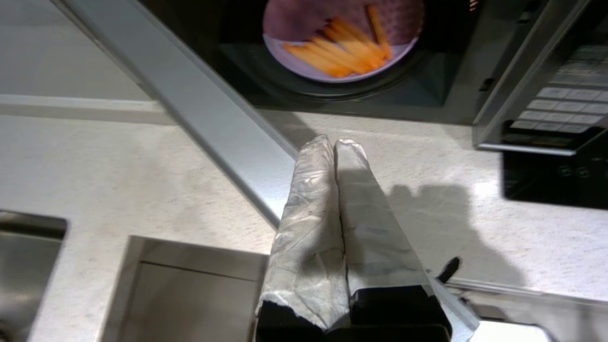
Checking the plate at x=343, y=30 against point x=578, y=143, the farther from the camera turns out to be the plate at x=343, y=30.
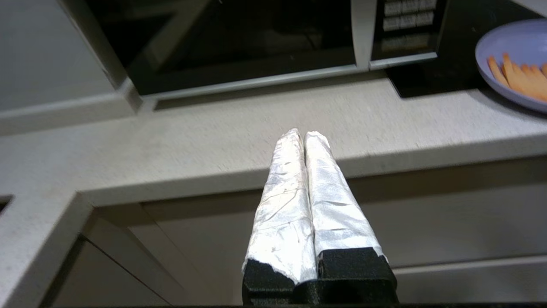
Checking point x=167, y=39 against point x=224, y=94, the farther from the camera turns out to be point x=224, y=94.
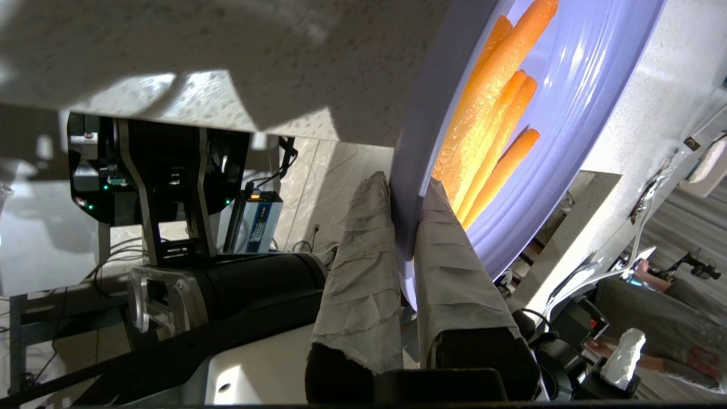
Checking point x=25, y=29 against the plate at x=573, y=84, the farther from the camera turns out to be the plate at x=573, y=84.
